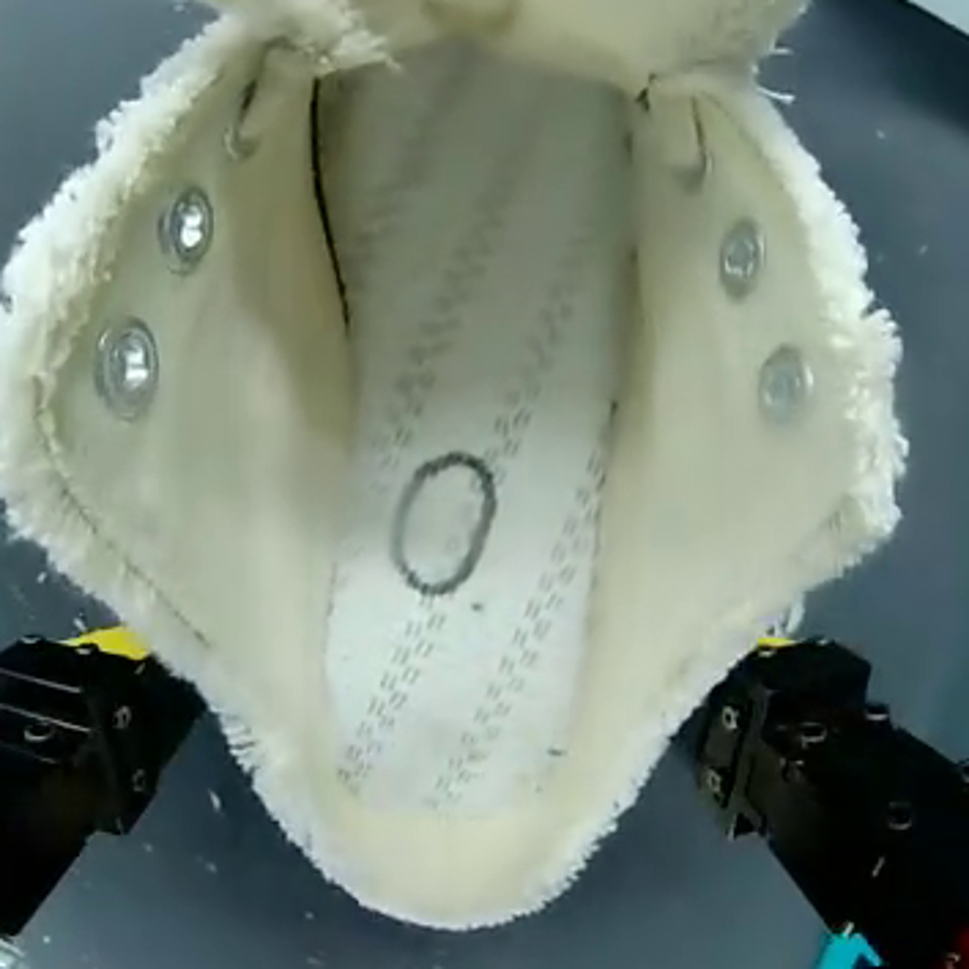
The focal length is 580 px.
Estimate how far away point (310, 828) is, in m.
0.088
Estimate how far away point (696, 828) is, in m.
0.135
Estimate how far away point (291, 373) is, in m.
0.104
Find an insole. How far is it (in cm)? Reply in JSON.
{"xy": [474, 171], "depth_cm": 14.7}
